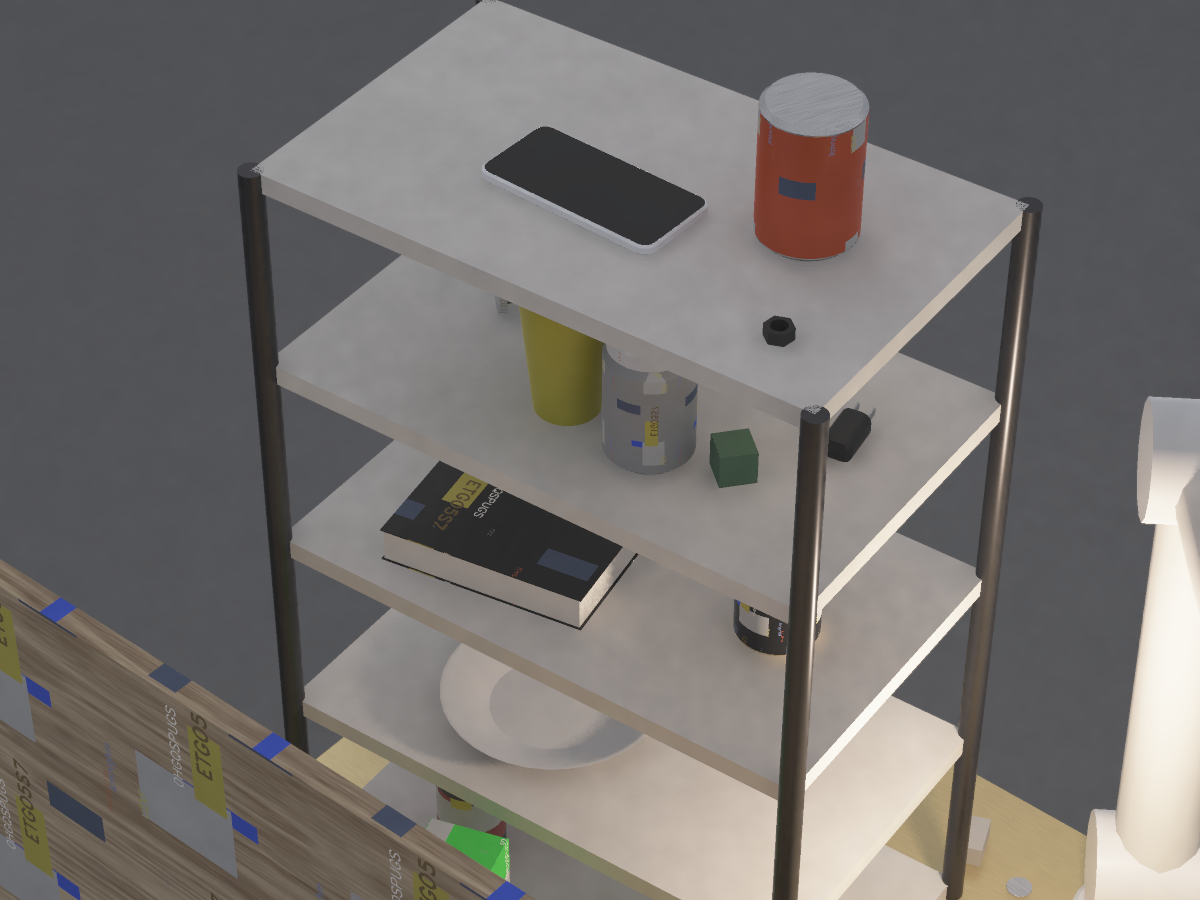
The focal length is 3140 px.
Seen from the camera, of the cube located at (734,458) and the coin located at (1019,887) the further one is the coin.
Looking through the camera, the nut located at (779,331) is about 2.1 meters away.
